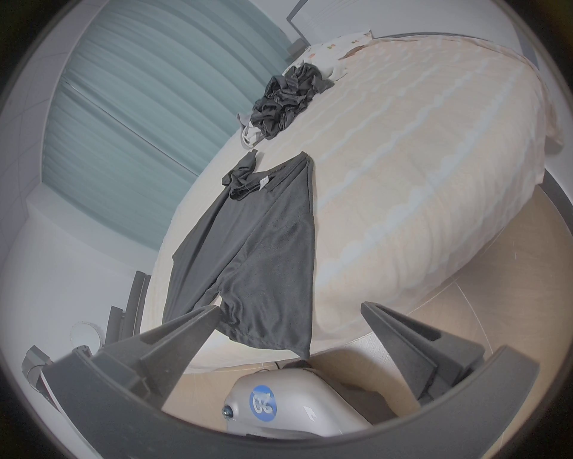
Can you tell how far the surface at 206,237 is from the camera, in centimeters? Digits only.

40

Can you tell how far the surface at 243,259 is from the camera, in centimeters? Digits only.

23

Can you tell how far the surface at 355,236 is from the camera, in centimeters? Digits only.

14

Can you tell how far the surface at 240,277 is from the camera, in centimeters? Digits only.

21

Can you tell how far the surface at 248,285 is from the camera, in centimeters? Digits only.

20

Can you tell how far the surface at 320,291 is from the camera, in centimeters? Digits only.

15

